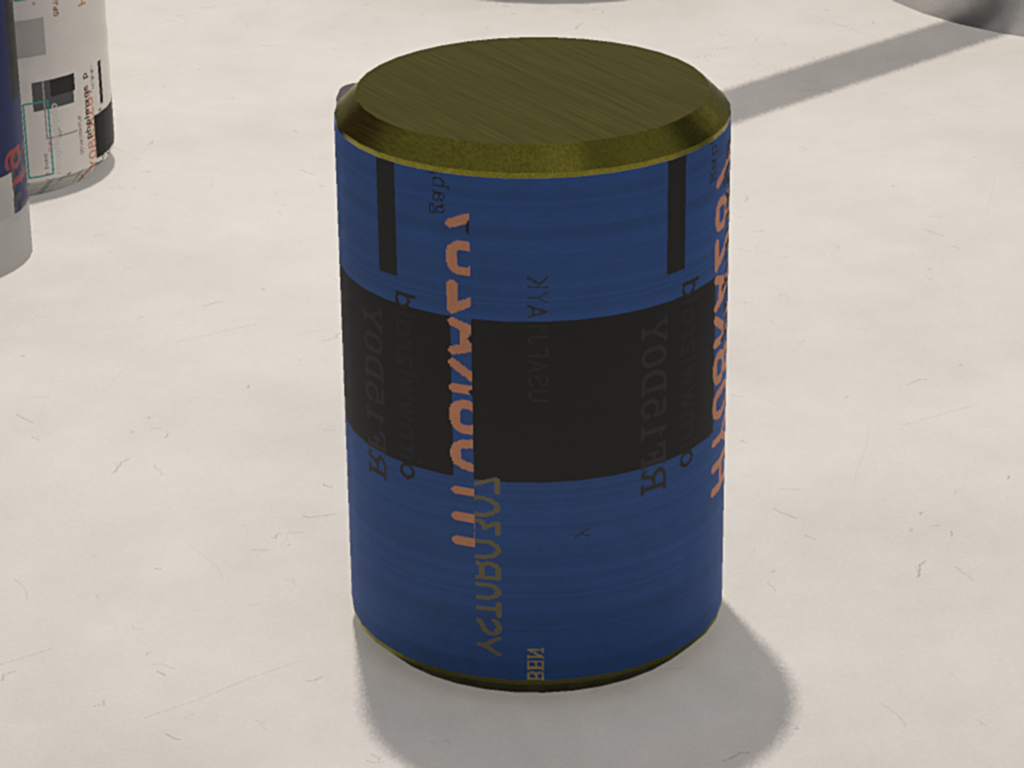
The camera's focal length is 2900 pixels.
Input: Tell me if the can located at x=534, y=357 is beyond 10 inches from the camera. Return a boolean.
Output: True
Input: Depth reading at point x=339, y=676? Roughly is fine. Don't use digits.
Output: Twenty-two inches.
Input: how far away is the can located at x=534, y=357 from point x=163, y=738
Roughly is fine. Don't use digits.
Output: Four inches.
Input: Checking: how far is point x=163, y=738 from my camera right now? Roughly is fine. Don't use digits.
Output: Twenty-one inches.
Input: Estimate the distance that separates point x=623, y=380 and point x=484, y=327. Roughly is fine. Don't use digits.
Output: One inch.
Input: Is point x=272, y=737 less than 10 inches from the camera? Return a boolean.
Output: False
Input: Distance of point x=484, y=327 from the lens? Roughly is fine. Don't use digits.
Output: Twenty-one inches.
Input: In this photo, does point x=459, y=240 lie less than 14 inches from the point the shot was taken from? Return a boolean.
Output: False
